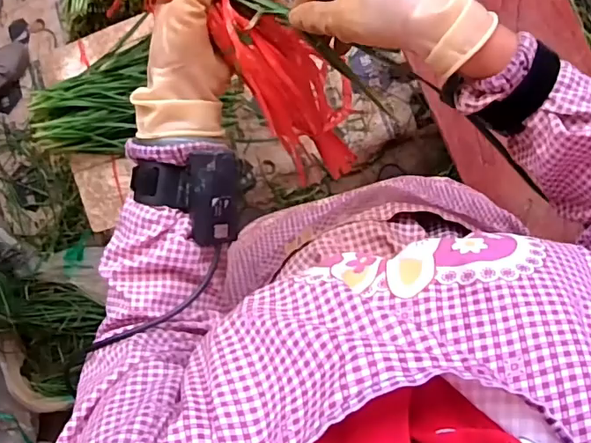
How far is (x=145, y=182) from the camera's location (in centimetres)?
40.7

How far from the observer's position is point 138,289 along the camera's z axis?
396 millimetres

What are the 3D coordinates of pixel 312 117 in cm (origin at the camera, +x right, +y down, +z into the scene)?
(1.4, -8.4, 43.3)

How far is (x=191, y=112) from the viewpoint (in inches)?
15.72

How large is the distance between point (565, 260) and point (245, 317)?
186 millimetres

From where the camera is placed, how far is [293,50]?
16.40 inches

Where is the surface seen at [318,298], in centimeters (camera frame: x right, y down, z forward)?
(1.2, 4.2, 29.4)

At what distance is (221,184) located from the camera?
382 mm

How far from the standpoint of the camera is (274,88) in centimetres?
41.6

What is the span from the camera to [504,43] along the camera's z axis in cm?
32.5

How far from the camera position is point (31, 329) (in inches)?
51.88

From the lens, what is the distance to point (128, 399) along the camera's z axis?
0.30 m

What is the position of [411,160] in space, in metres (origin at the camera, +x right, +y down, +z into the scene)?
(0.301, -0.150, 1.390)
